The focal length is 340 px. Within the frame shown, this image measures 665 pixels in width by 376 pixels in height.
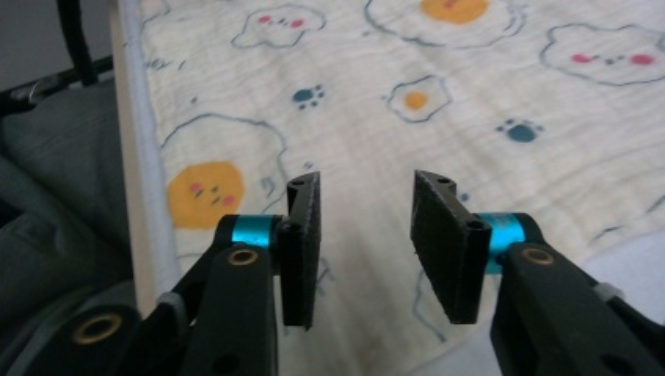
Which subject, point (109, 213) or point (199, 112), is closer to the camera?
point (199, 112)

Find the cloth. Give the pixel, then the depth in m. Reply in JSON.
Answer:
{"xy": [369, 118], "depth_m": 0.165}

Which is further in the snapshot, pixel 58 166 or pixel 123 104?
pixel 58 166

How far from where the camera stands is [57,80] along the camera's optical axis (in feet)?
3.760

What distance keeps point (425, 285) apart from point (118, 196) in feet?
0.944

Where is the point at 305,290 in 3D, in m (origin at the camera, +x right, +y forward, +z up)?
(-0.006, 0.075, -0.022)

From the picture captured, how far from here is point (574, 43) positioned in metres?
0.173

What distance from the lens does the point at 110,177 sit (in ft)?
0.985

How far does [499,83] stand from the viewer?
0.543 ft

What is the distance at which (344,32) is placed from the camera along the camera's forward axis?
0.668 feet

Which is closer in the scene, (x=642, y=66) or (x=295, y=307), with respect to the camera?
(x=295, y=307)

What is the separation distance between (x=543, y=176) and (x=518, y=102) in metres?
0.042

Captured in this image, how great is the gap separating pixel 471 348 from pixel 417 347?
0.016m

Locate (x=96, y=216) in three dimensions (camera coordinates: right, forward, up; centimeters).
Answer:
(-20.5, 29.5, -2.5)

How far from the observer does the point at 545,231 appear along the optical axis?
0.405ft

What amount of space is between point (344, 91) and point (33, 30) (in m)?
1.912

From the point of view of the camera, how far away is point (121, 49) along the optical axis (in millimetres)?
230

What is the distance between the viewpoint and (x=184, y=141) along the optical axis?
17.2 cm
